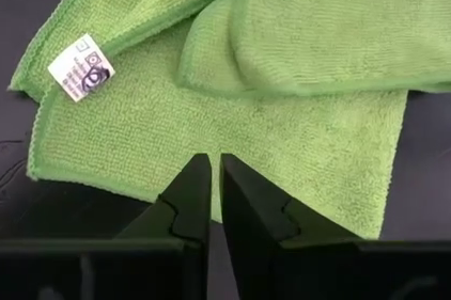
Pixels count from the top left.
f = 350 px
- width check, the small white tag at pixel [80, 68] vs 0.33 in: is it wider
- yes
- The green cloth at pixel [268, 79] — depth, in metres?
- It's 0.161 m away.
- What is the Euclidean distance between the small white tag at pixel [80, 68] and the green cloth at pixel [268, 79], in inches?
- ~3.3 in
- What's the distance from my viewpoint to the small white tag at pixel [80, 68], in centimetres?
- 14.1 cm.
